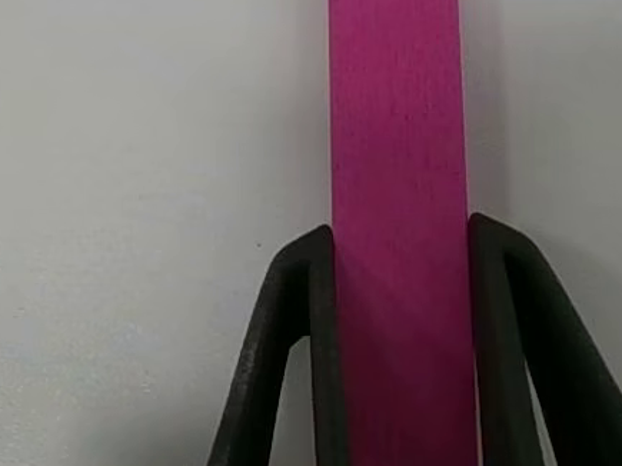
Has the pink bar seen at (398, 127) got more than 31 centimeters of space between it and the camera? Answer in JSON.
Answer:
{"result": false}
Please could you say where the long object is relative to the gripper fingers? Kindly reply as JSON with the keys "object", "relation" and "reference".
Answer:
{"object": "pink bar", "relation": "between", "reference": "two black gripper fingers"}
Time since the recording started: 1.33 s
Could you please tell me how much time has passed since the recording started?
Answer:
1.33 s
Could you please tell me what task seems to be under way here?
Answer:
Gripping or positioning around an object
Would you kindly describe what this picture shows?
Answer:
A close-up view shows a long, flat, pink bar-like object between two black gripper fingers, against a plain light grey surface.
